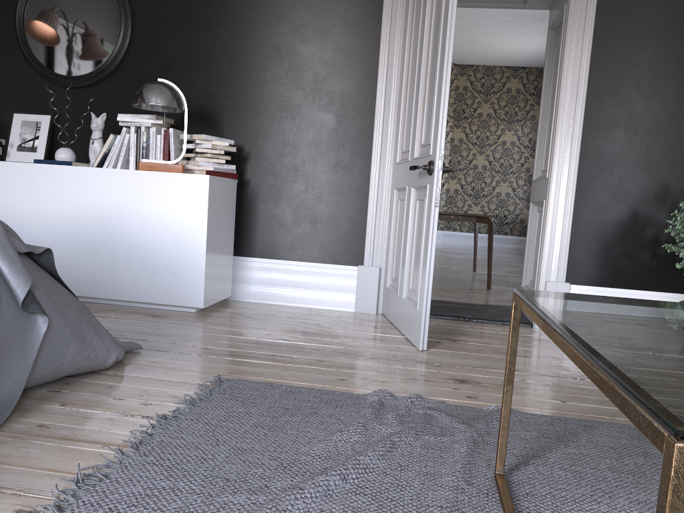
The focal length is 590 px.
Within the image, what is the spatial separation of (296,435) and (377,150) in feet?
8.62

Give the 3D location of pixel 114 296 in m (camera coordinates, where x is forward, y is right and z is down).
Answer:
(3.84, -1.47, 0.19)

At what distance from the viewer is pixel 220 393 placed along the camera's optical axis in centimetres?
228

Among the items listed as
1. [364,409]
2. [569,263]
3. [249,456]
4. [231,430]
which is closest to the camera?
[249,456]

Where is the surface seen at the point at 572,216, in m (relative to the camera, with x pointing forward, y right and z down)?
(4.01, 1.56, -0.35)

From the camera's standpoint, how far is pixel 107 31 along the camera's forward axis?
14.2ft

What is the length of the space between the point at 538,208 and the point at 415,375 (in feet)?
7.83

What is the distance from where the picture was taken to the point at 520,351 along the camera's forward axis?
3.39 metres

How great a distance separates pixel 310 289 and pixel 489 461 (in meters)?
2.60

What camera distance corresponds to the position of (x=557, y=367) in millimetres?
3097

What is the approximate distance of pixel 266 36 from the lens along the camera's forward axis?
419cm

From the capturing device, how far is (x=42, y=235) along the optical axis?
3864 millimetres

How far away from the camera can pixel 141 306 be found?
12.7ft

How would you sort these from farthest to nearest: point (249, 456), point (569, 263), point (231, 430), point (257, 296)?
point (257, 296), point (569, 263), point (231, 430), point (249, 456)

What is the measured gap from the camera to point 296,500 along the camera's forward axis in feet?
4.84

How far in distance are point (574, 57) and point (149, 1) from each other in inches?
118

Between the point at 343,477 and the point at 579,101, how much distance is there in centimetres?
326

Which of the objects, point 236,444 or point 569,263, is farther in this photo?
point 569,263

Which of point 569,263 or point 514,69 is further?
point 514,69

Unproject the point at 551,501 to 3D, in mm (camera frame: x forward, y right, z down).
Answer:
(1604, 567, 631)

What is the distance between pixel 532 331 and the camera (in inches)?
157

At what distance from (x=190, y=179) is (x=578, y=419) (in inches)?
102

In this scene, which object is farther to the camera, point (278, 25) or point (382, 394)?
point (278, 25)
